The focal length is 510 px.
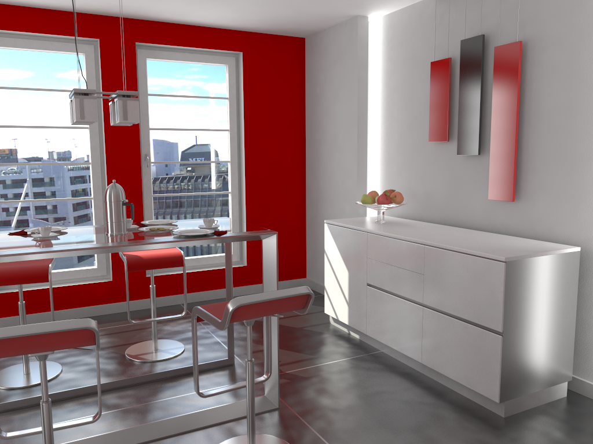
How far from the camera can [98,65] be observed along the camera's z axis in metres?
4.49

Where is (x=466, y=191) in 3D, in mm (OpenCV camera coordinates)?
(1232, -220, 3723)

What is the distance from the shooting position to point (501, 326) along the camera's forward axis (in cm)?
267

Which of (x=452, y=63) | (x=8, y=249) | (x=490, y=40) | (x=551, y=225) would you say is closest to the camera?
(x=8, y=249)

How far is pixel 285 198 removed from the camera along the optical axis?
534 centimetres

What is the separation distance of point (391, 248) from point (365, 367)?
2.66ft

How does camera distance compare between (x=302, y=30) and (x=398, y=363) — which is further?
(x=302, y=30)

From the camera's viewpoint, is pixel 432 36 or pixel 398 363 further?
pixel 432 36

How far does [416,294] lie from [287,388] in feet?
3.26

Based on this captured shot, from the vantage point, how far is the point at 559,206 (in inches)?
121

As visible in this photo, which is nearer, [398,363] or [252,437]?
[252,437]

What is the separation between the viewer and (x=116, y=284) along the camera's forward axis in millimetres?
4643

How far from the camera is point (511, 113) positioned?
326 centimetres

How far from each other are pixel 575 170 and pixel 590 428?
4.62 feet

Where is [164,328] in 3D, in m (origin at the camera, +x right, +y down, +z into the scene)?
(-1.09, 0.88, 4.24)

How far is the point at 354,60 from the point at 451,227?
176 cm

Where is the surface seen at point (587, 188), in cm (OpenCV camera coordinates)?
(165, -19, 291)

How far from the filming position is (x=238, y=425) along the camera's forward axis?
269 cm

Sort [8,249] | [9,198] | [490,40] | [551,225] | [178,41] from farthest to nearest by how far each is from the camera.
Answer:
[178,41]
[9,198]
[490,40]
[551,225]
[8,249]

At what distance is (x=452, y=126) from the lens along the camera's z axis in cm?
380

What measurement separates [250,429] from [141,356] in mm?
1529

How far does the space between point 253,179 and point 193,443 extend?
9.93 feet

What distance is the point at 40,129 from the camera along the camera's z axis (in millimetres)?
4337
